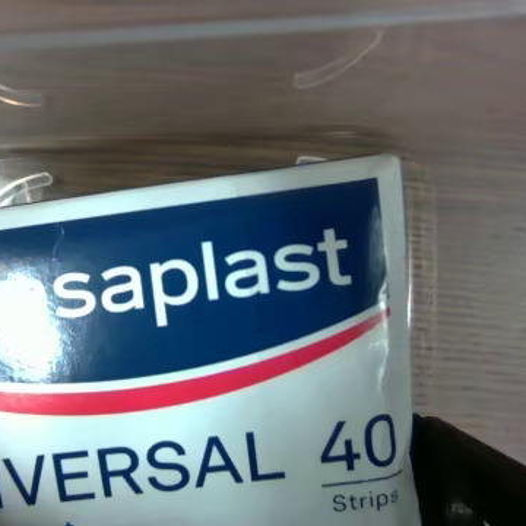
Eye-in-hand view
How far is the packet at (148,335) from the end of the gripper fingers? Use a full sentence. The distance separating the packet at (148,335) from the fingertips is 4.0 cm.
